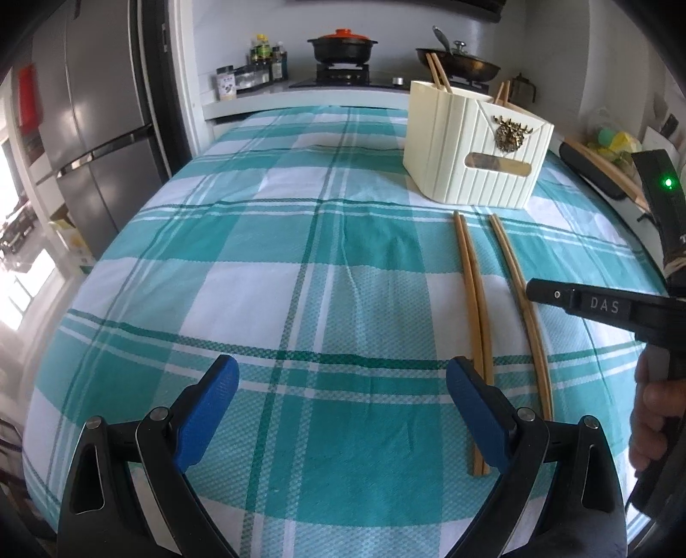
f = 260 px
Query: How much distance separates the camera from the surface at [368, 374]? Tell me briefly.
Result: 5.7 inches.
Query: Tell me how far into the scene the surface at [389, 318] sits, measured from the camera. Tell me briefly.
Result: 6.8 inches or so.
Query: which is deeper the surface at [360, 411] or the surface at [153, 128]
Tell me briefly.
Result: The surface at [153, 128] is further away.
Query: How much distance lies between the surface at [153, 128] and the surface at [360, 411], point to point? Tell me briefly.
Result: Roughly 35.4 inches.
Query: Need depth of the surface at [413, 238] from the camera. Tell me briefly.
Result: It's roughly 9.0 inches from the lens.
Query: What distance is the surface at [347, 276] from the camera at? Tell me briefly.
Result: The surface at [347, 276] sits about 7.7 inches away.
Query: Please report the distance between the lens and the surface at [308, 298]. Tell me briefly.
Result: Depth: 7.2 inches.
